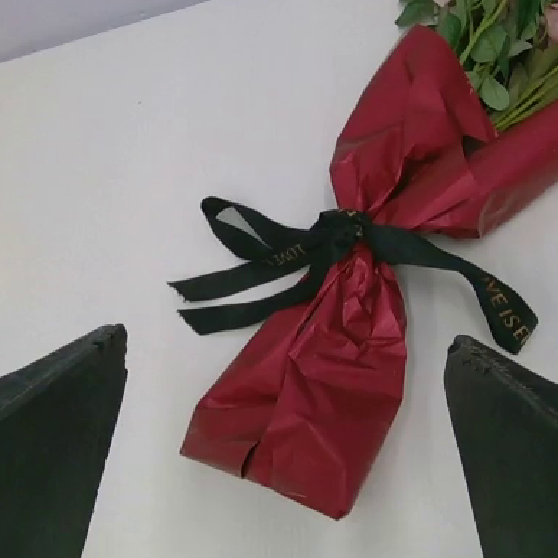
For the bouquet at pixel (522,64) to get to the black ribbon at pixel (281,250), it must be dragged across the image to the left.
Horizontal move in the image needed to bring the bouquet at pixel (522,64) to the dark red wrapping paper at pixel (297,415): left.
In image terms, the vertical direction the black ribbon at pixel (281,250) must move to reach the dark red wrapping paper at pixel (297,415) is down.
